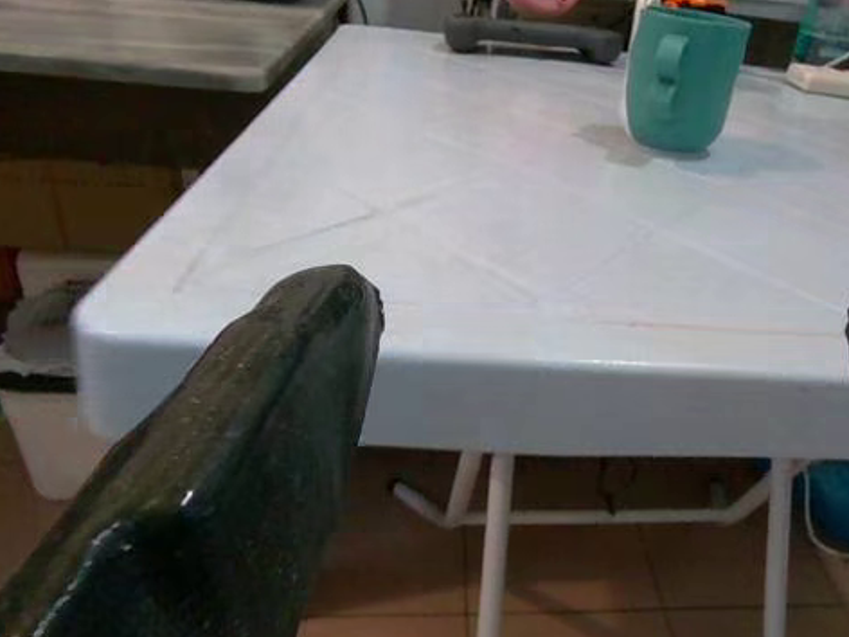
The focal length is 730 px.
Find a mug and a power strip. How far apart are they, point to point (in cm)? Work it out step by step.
Mug: at (688, 53), depth ~ 48.7 cm
Power strip: at (815, 80), depth ~ 85.9 cm
Offset in the image plane ~ 24.0 cm
Depth offset = 85.9 - 48.7 = 37.2 cm
Distance = sqrt(offset in the image plane**2 + depth offset**2) = sqrt(24.0**2 + 37.2**2) = 44.3 cm
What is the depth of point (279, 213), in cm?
35.3
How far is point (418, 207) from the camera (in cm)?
38.2
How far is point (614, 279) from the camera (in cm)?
33.4
